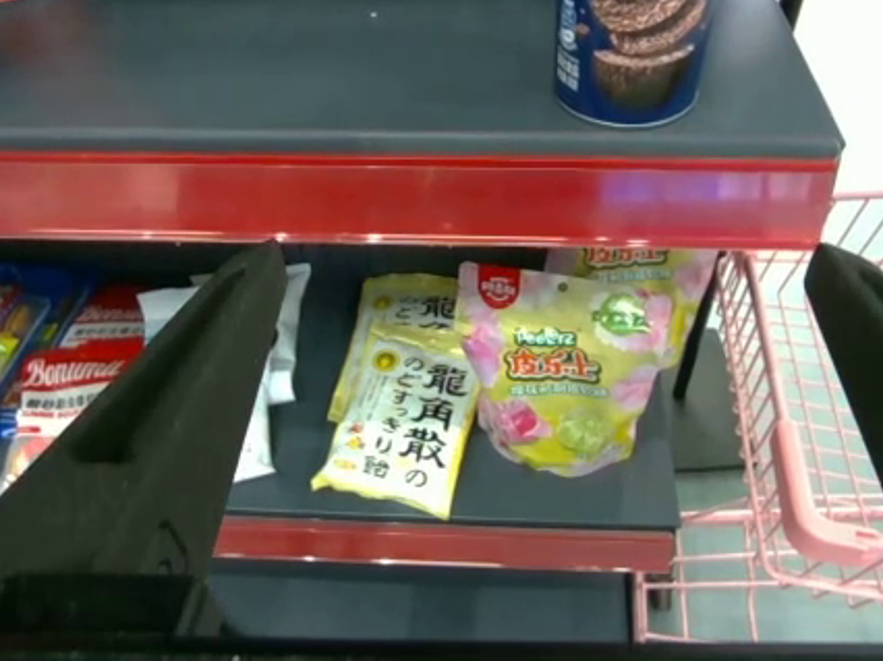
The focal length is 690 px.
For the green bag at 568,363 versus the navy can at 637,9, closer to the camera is the navy can.
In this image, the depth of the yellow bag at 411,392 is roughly 26.0 inches.
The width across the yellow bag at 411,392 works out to 4.7 inches.
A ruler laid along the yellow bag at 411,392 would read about 6.8 inches.
